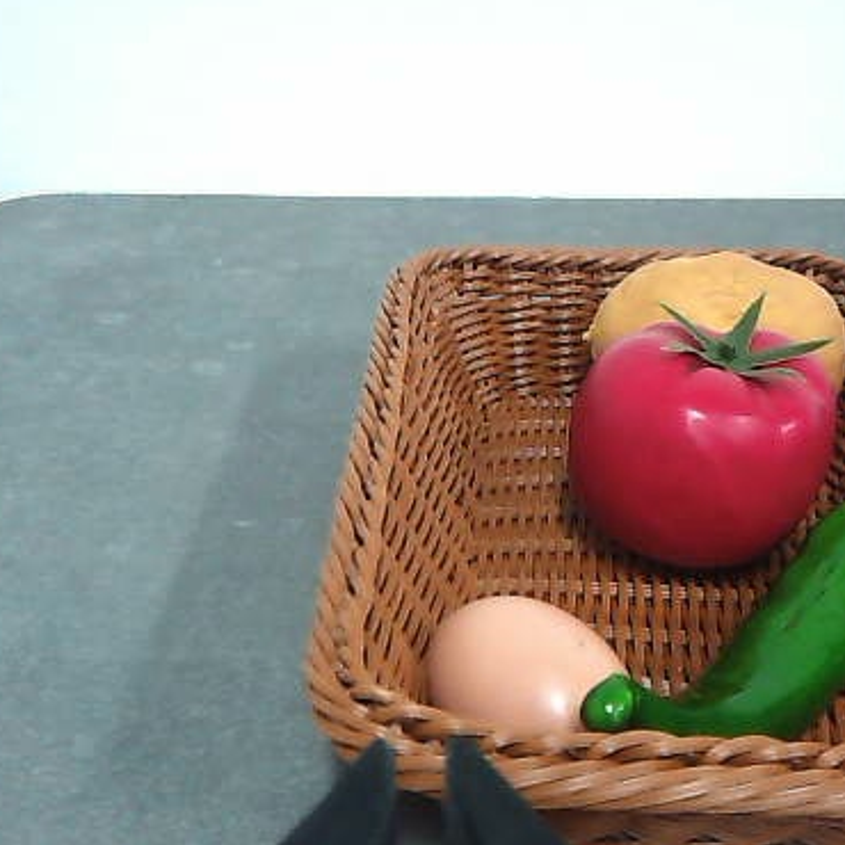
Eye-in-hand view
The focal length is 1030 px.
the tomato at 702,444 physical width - 78 millimeters
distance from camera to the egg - 240 millimeters
